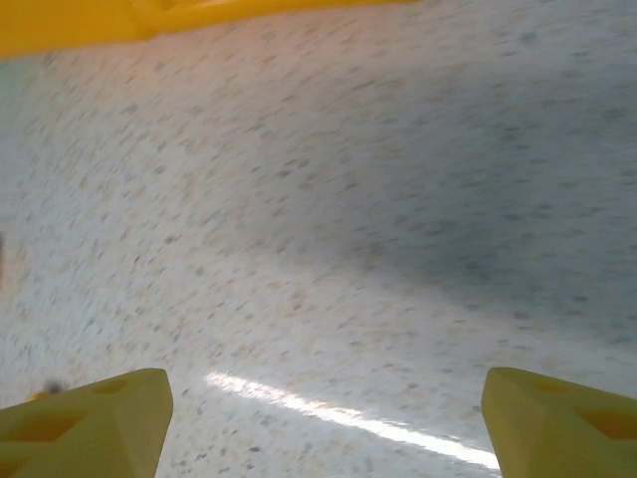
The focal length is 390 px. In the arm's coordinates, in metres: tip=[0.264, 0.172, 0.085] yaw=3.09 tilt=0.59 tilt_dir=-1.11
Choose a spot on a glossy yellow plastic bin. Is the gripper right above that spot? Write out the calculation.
Glossy yellow plastic bin: pixel (34, 25)
Spot straight below the gripper: (381, 331)
Offset right in the picture ≈ -0.148 m
Offset up in the picture ≈ 0.139 m
Picture right, in the arm's axes = (cos(yaw), sin(yaw)) = (cos(3.09), sin(3.09)) = (-0.999, 0.052)
Picture up, in the arm's axes = (-sin(yaw), cos(yaw)) = (-0.052, -0.999)
Move = offset right · picture right + offset up · picture up = -0.148 · (-0.999, 0.052) + 0.139 · (-0.052, -0.999) = (0.141, -0.147) m
New position = tip + move = (0.264, 0.172) + (0.141, -0.147) = (0.405, 0.025) m
Distance to move = √(0.141² + (-0.147)²) = 0.204 m
Lined up (within 0.02 m)? 0.204 ≥ 0.02, so no
